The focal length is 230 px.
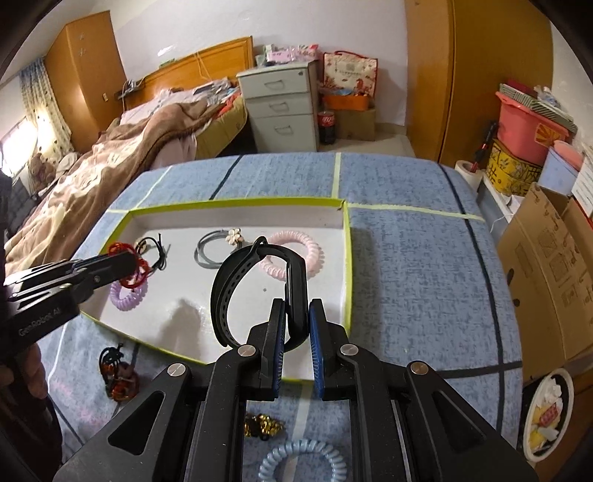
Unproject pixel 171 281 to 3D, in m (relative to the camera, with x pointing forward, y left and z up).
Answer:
(0.200, 0.122, -0.032)

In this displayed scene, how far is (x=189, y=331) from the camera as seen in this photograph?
165mm

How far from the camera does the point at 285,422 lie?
0.387 ft

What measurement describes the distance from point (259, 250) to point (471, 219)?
0.770 feet

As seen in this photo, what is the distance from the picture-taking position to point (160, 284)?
19.9 centimetres

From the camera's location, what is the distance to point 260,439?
11.0 cm

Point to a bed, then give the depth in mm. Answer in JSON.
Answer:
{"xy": [111, 156], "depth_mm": 798}

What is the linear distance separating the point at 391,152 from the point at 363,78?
0.520 meters

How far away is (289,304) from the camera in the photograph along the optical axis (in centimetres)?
12.1

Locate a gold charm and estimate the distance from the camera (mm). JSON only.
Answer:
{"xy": [263, 426], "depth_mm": 110}

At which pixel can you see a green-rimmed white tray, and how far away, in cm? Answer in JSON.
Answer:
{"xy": [347, 260], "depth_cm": 15.8}

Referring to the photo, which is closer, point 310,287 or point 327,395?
point 327,395

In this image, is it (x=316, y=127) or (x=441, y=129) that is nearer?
(x=441, y=129)

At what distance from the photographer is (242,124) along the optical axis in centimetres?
114.2

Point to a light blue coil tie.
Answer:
(302, 462)

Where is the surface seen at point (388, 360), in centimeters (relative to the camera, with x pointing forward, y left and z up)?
(13.4, -6.4, -7.6)

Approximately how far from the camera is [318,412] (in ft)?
0.393

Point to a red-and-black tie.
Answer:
[117,375]

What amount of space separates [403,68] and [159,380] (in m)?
1.781

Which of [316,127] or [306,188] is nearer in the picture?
[306,188]

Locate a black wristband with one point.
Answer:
[237,286]

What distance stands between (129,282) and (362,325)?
185mm

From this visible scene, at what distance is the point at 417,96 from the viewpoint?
939 millimetres
